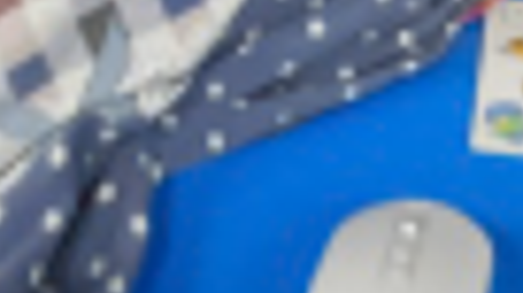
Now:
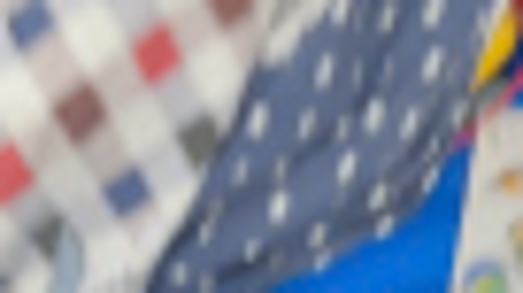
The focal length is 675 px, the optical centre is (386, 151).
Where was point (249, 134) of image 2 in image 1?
out of view
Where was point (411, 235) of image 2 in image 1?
[434, 78]
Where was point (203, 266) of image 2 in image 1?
[238, 84]
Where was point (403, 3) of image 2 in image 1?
out of view
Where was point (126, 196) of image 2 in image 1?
out of view
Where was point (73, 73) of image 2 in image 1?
out of view
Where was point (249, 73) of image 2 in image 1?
out of view
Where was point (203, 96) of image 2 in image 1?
out of view
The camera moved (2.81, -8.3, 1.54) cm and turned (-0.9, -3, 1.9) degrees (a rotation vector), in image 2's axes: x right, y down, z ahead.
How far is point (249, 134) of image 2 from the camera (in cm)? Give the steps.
Same point in image 1: out of view, so can't triangulate
Depth ≈ 27.3 cm
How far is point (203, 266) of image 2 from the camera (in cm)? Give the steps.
Same point in image 1: (238, 84)
Lens distortion: too large to triangulate
Depth ≈ 28.6 cm
